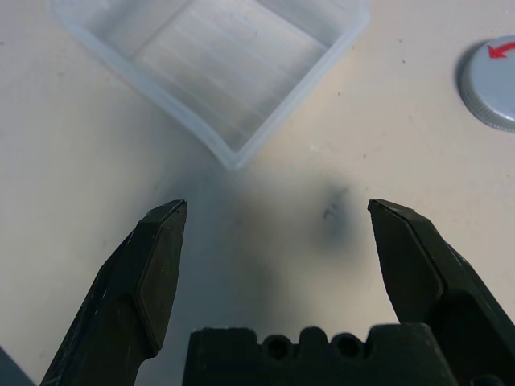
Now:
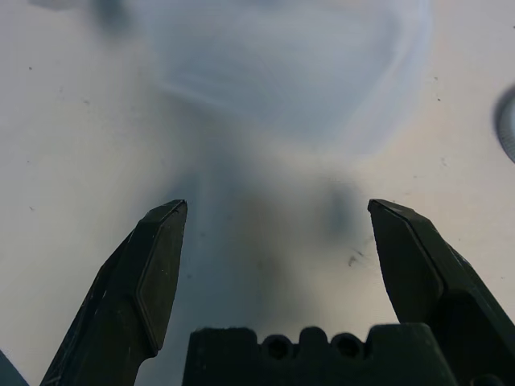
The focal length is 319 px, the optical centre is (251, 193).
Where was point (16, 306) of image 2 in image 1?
out of view
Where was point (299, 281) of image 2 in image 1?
[277, 243]
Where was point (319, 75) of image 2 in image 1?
[291, 46]
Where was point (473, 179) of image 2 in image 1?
[441, 139]
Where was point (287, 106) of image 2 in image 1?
[260, 76]
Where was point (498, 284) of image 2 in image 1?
[466, 236]
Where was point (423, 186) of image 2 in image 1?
[394, 147]
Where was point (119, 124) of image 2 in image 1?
[92, 100]
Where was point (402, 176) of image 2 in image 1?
[373, 139]
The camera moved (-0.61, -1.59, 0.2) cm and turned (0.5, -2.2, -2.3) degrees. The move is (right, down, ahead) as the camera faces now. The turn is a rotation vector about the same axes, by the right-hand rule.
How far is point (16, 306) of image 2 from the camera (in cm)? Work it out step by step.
Match in image 1: out of view, so can't triangulate
Depth ≈ 16.8 cm
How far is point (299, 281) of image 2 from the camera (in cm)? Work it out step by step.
Match in image 1: (277, 243)
Lens distortion: small
Without the rotation = (277, 243) rotated by (-0.5, 2.2, 2.3) degrees = (287, 247)
Shift in y = 247 - 281 = -34 px
Pixels from centre = 247 - 193 = 54 px
Depth = (focal length × move down - pixels from centre × move ahead) / shift = (319 × (-1.59) - 54 × 0.2) / (-34) = (-507.21 - 10.8) / (-34) = -518.01 / (-34) = 15.2 cm
